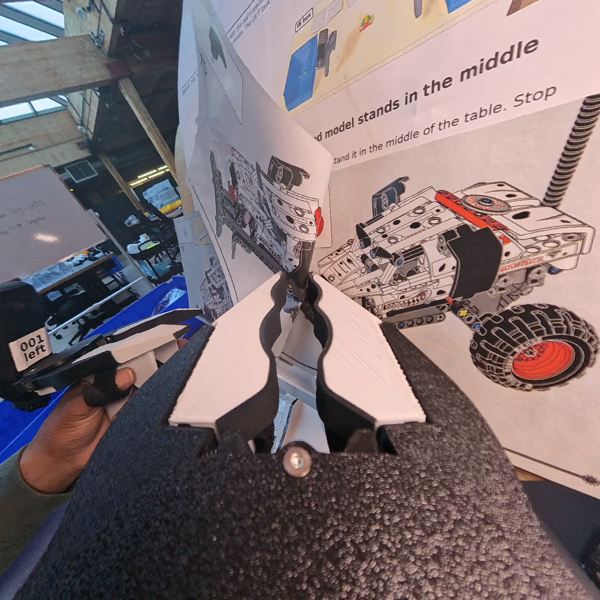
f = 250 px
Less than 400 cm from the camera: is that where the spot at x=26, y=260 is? yes
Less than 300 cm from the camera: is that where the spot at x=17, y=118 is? no
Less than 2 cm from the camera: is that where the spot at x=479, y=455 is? no
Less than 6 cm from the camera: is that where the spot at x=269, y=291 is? no
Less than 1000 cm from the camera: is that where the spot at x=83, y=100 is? yes
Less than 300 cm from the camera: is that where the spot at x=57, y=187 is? yes
